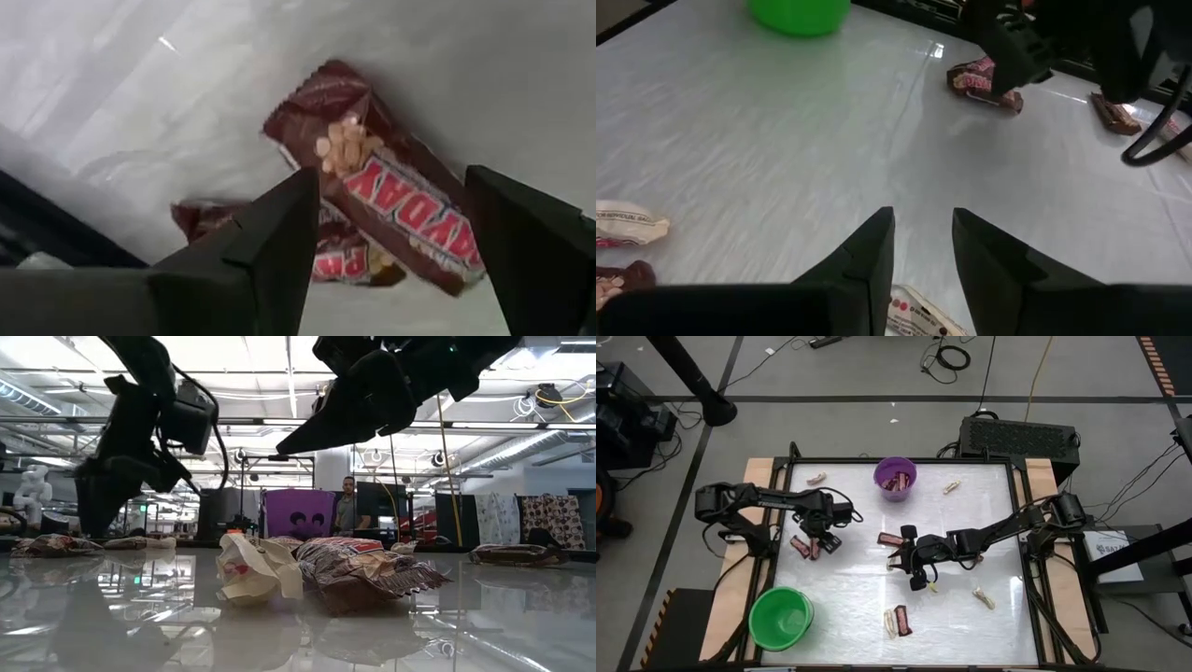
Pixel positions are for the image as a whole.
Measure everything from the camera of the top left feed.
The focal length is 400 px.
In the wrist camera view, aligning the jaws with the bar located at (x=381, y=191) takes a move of 0.1 in left and 0.1 in down.
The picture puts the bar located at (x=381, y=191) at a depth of 4.5 in.
